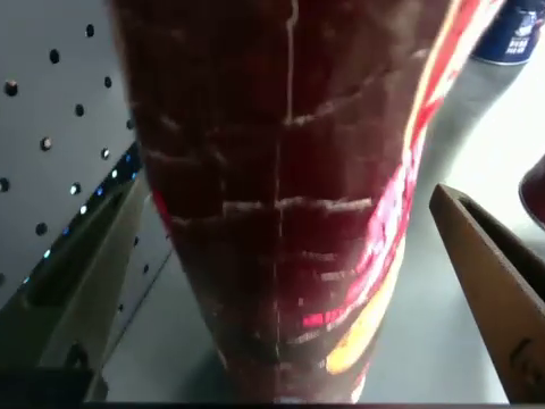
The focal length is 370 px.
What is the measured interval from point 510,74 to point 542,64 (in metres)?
0.04

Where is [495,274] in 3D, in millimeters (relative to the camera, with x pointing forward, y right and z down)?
(93, 55, 17)

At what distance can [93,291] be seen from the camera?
0.08 metres

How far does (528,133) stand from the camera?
29.4 cm

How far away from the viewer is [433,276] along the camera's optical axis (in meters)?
0.20

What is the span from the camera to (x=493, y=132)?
29.6 centimetres

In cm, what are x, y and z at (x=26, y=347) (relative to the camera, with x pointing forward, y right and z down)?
(6.4, -4.4, 2.5)

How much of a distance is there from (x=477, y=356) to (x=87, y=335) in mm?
167

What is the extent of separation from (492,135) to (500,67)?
128mm

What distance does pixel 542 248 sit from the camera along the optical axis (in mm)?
219

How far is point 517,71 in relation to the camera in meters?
0.37

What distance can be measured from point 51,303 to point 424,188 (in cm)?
23.5

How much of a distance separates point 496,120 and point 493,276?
261 millimetres

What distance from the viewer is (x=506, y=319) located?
0.09 metres

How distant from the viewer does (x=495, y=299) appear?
9.4 centimetres

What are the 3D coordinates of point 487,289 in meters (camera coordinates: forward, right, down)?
(0.097, 0.055, 0.022)

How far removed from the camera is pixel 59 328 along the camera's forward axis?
6.9 cm

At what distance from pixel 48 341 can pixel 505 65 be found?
17.50 inches
